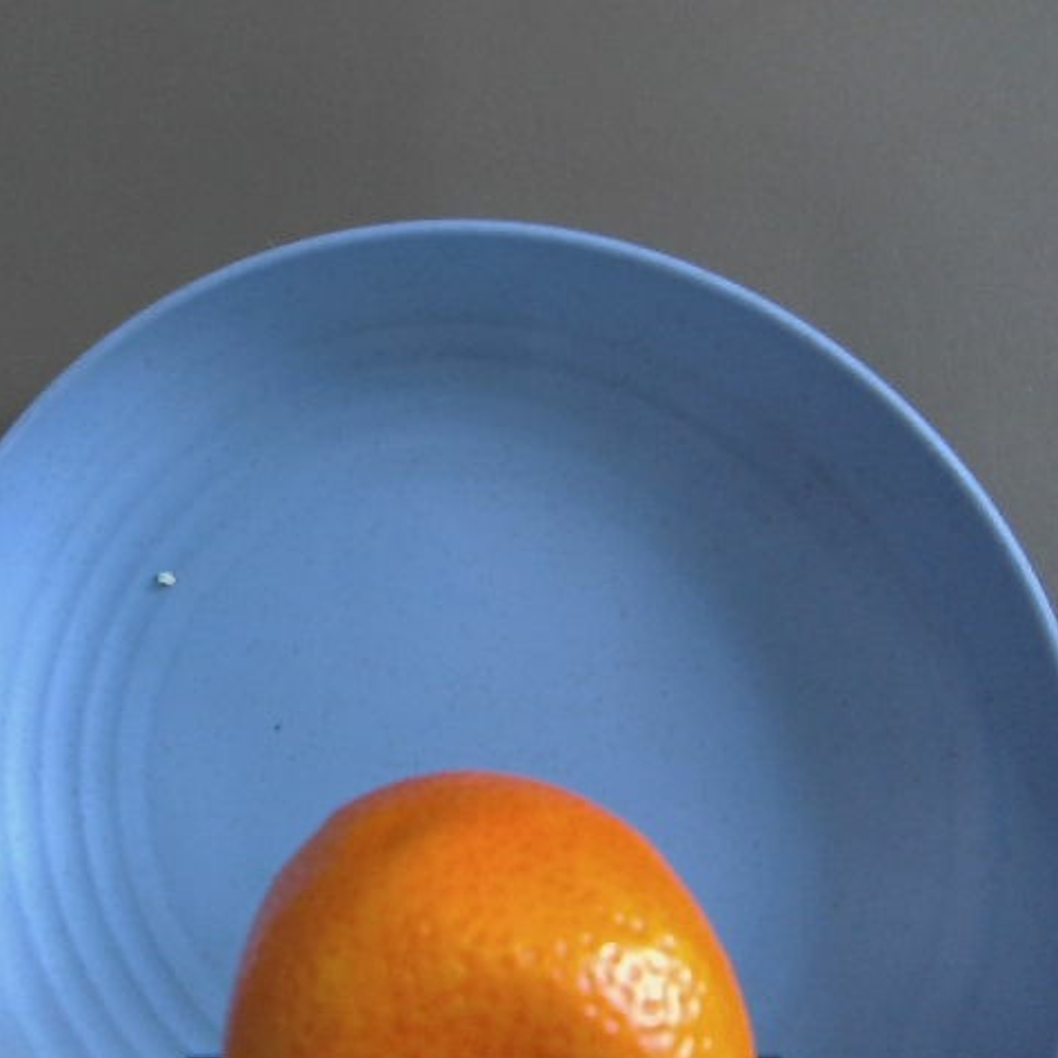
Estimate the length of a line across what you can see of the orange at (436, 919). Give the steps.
Real size ≈ 5.6 cm
Opposite edges: (258, 919), (705, 919)
Apparent size = 705 - 258 = 447 px
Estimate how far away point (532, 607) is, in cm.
21.3
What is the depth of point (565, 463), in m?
0.211
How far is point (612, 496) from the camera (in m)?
0.210
